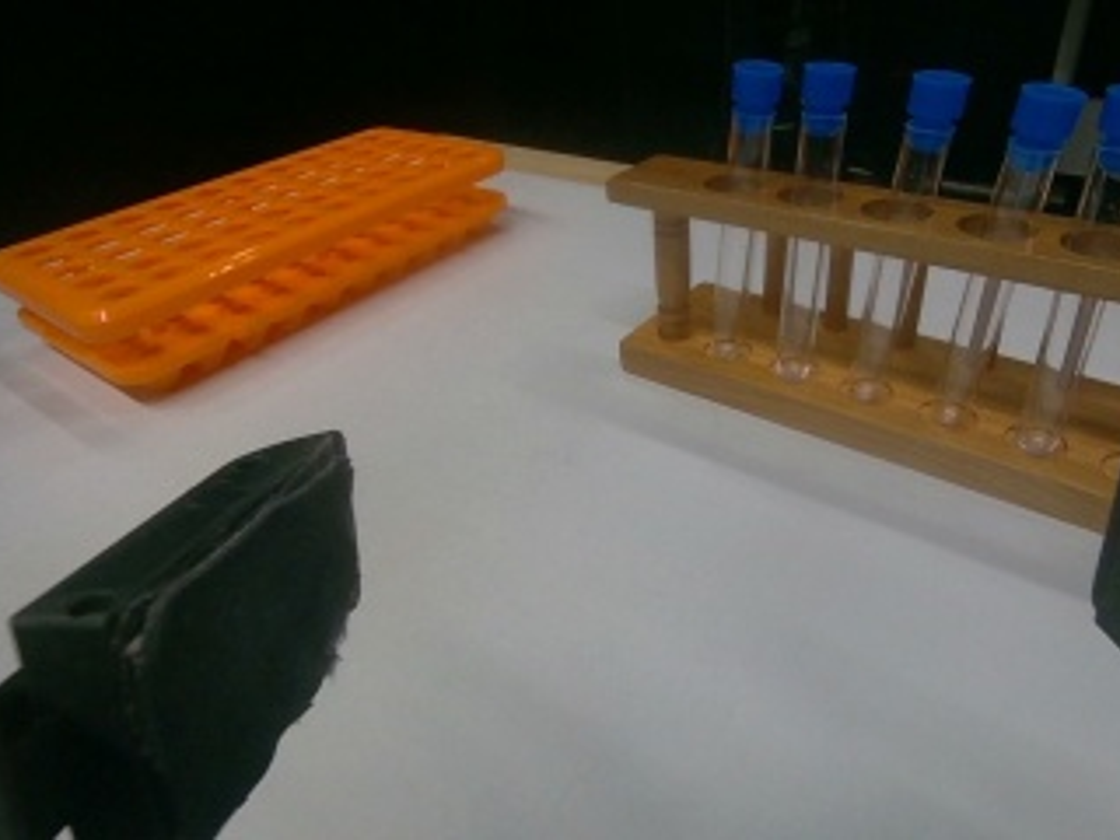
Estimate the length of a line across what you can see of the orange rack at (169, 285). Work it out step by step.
True span ≈ 24.0 cm
Edge pixels: (40, 334), (486, 189)
Apparent span = √((486 − 40)² + (334 − 189)²) = 469 px
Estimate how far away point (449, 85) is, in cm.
159.1
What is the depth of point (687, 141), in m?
1.639
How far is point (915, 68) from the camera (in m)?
1.663
